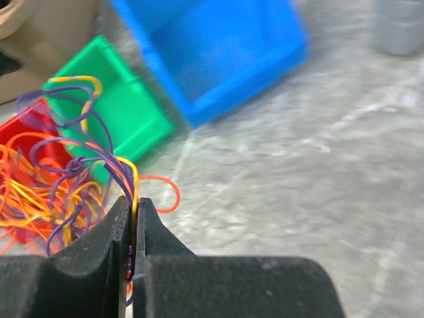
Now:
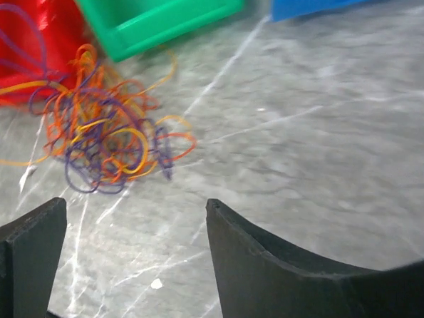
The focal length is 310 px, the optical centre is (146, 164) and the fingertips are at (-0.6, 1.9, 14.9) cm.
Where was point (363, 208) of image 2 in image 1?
[303, 228]
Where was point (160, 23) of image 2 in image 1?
[127, 151]
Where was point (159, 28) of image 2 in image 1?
[127, 154]
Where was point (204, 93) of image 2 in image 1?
[170, 186]
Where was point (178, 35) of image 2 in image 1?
[141, 155]
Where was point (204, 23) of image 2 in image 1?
[154, 144]
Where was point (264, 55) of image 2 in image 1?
[200, 150]
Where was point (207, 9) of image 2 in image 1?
[151, 135]
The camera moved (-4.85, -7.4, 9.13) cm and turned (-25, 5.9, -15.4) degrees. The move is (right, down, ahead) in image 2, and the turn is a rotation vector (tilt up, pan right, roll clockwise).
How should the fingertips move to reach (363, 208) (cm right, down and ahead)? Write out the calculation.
Same point in image 1: (303, 228)
Lens distortion: small
Without the rotation = (303, 228) rotated by (25, -5.9, 15.4) degrees = (259, 126)
Disparity in x = 259 − 363 = -104 px
Pixels from centre = 259 − 146 = 113 px
Depth = (focal length × move right − pixels from centre × move ahead) ÷ disparity = (310 × (-4.85) − 113 × 9.13) ÷ (-104) = (-1503.5 − 1031.69) ÷ (-104) = -2535.19 ÷ (-104) = 24.4 cm
Right of the camera ≈ 17.3 cm
Down from the camera ≈ 3.5 cm
From the fingertips = (right, down, depth) − fingertips = (17.3, 3.5, 24.4) − (-0.6, 1.9, 14.9) = (17.9, 1.6, 9.5) cm
Between the fingers? no
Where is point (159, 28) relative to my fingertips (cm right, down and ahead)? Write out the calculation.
Same point in image 1: (127, 154)
Lens distortion: small
Without the rotation = (127, 154) rotated by (25, -5.9, 15.4) degrees = (114, -3)
Disparity in x = 114 − 159 = -45 px
Pixels from centre = 114 − 146 = -32 px
Depth = (focal length × move right − pixels from centre × move ahead) ÷ disparity = (310 × (-4.85) − (-32) × 9.13) ÷ (-45) = (-1503.5 − (-292.16)) ÷ (-45) = -1211.34 ÷ (-45) = 26.9 cm
Right of the camera = (x − centre x) × depth ÷ focal length = (159 − 146) × 26.9 ÷ 310 = 1.1 cm
Down from the camera = (y − centre y) × depth ÷ focal length = (28 − 164) × 26.9 ÷ 310 = -11.8 cm
From the fingertips = (right, down, depth) − fingertips = (1.1, -11.8, 26.9) − (-0.6, 1.9, 14.9) = (1.7, -13.7, 12.0) cm
Between the fingers? no
